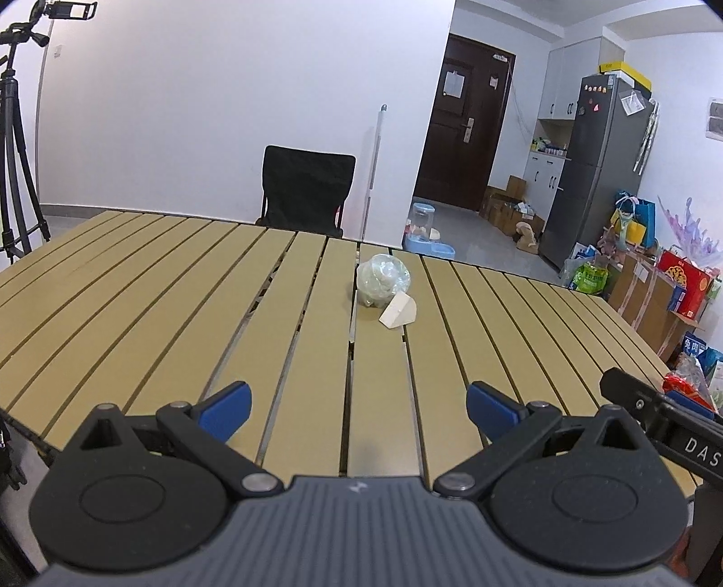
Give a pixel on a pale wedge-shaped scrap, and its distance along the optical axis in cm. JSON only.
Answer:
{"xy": [399, 309], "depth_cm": 39.1}

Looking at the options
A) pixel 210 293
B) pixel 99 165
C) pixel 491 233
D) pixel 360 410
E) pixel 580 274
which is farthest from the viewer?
pixel 491 233

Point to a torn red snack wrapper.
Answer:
[685,389]

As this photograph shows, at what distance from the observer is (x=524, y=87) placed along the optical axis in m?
3.19

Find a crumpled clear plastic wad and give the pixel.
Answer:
(383, 280)

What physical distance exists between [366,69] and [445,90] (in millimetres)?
2521

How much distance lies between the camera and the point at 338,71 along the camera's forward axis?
4.679ft

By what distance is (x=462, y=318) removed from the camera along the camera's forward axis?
0.45 m

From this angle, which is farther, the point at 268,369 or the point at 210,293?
the point at 210,293

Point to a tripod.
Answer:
(14, 136)

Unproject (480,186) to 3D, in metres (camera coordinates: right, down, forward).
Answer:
(1.485, -1.436, 3.855)

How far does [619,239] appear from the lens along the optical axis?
191.6 cm

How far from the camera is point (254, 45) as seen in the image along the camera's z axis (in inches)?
52.98

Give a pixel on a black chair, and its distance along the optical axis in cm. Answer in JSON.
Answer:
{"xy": [307, 194], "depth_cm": 126.7}

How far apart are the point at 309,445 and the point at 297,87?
1.76m

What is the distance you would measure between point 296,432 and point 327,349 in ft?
0.37

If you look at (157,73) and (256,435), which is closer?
(256,435)

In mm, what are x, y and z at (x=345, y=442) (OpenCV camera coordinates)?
(-12, 110, 247)

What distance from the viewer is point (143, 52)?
4.237ft

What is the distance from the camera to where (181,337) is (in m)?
0.30

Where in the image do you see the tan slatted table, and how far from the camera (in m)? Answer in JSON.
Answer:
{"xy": [136, 289], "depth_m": 0.361}

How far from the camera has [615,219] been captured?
6.435 feet

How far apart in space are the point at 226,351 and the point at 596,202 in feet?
9.23
